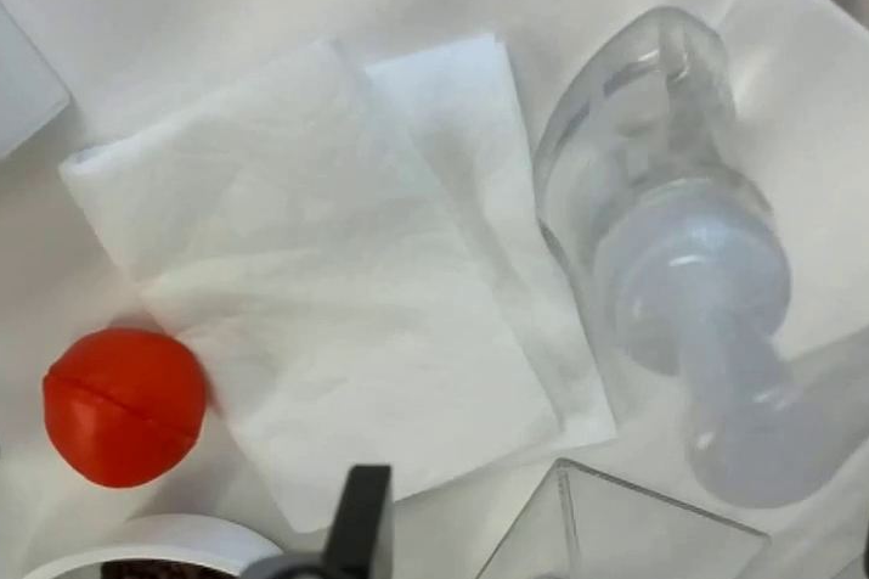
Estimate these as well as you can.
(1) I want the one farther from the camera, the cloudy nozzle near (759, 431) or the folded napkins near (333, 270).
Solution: folded napkins
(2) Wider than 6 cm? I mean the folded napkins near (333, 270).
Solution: Yes.
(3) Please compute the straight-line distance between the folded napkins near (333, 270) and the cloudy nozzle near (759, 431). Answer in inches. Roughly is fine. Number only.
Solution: 7
